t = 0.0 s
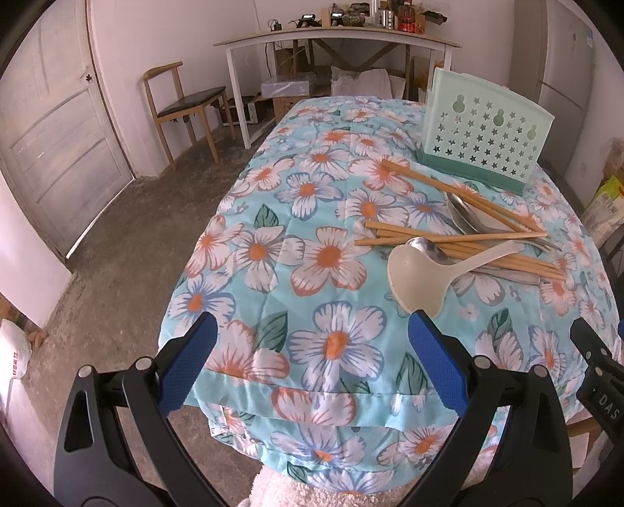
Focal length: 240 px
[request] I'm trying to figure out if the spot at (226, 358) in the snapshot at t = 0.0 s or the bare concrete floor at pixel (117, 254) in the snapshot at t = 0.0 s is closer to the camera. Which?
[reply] The spot at (226, 358) in the snapshot at t = 0.0 s
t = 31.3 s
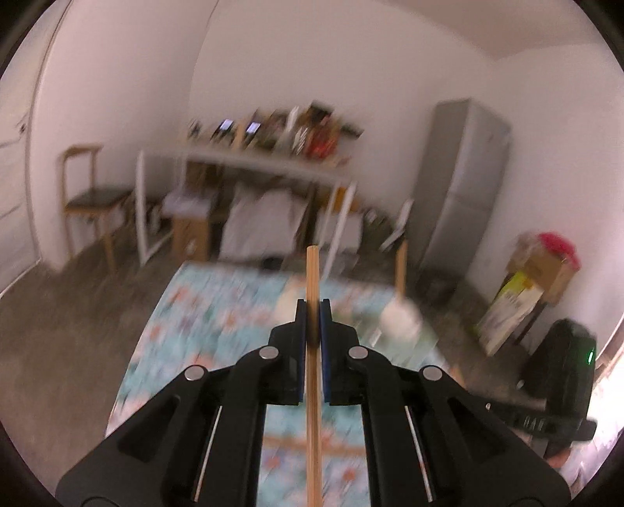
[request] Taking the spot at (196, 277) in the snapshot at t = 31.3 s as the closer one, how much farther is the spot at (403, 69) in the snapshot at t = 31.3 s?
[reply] 1313 millimeters
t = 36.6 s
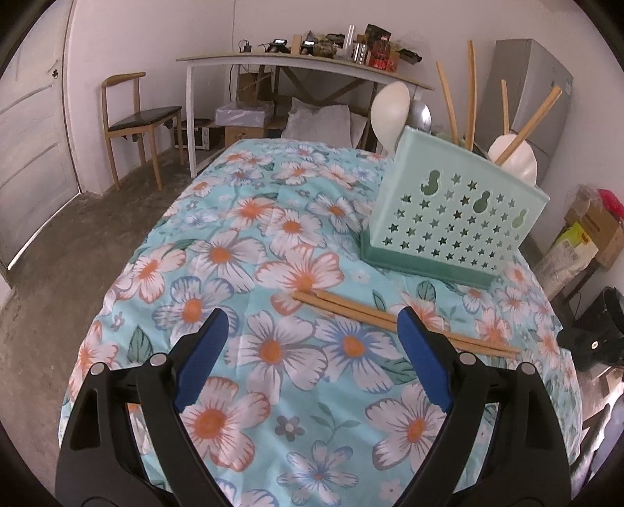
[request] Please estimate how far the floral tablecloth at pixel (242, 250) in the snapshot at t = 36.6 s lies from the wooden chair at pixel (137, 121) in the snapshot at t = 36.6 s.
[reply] 1285 millimeters
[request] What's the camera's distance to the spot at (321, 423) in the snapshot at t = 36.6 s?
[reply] 122 millimeters
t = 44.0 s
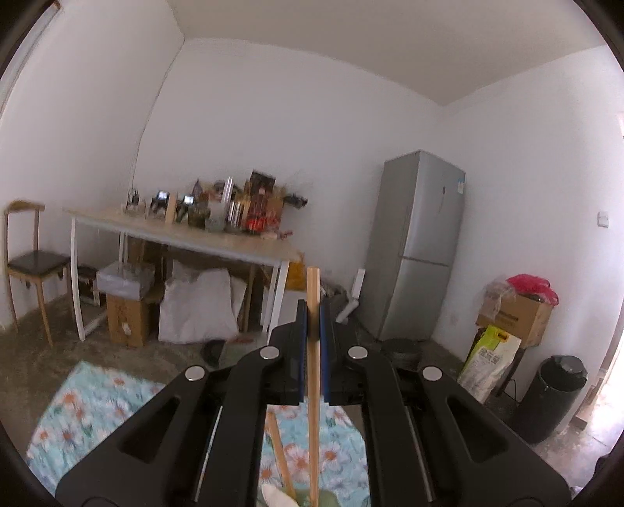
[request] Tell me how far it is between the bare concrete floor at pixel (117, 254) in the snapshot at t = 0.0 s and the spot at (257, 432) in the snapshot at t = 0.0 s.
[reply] 1205 millimeters
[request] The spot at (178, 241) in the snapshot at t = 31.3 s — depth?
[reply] 1298 millimeters
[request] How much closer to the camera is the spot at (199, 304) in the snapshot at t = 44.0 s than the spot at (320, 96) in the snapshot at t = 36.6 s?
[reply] 448 millimeters
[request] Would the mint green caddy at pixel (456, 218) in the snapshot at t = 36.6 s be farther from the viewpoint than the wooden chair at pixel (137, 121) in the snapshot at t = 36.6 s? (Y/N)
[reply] N
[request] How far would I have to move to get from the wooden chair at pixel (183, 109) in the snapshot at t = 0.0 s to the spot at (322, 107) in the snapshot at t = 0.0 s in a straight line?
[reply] 1050 millimeters
